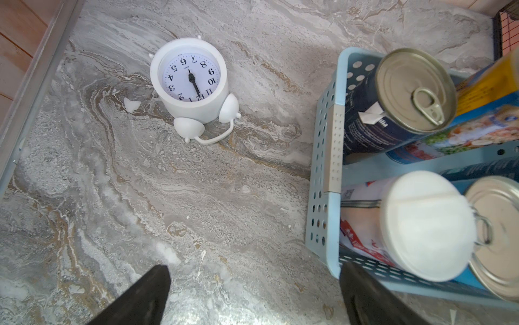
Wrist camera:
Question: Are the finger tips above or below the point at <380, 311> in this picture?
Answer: above

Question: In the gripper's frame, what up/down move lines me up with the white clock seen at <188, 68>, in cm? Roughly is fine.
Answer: up 9

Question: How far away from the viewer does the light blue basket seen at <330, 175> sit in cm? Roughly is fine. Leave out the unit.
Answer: 16

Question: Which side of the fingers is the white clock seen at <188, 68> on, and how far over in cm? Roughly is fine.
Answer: left 8

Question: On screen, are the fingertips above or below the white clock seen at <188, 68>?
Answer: below

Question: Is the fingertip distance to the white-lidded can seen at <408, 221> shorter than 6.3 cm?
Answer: no

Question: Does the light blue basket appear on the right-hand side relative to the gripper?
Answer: yes

